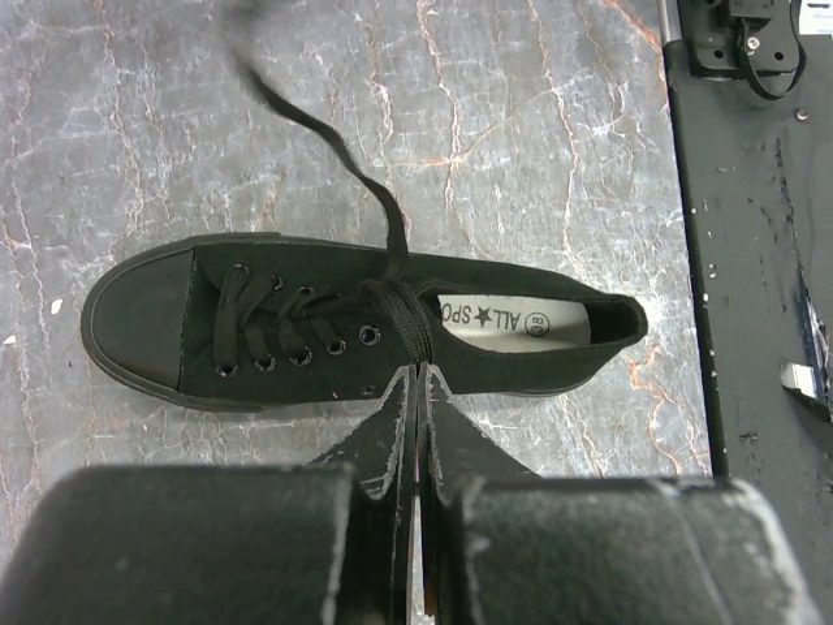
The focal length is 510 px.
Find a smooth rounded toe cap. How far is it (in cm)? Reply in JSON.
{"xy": [134, 311], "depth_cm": 22.2}
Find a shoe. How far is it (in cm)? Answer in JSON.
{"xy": [215, 322], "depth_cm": 22.2}
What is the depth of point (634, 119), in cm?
31.5
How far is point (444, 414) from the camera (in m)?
0.107
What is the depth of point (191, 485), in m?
0.033
